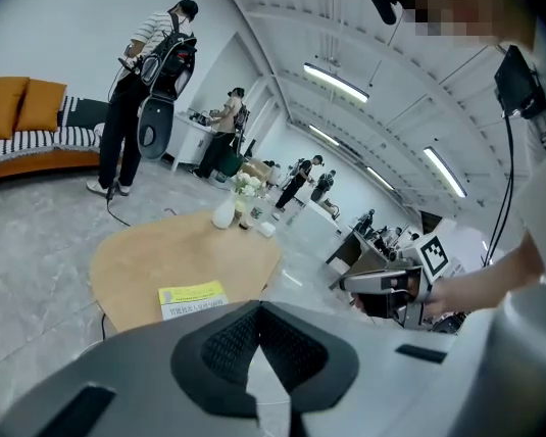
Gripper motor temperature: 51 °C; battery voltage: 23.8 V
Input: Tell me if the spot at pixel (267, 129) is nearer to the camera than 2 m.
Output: No.
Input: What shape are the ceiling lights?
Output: They are long, thin bars.
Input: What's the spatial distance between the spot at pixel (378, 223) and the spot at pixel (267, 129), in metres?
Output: ~5.02 m.
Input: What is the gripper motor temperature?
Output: 51 °C.
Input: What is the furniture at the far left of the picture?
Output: It is an orange sofa with cushions and a striped cover.
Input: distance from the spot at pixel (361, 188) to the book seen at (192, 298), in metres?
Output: ~5.82 m.
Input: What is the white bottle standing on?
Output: The wooden table.
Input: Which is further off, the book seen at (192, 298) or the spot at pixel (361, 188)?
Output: The spot at pixel (361, 188).
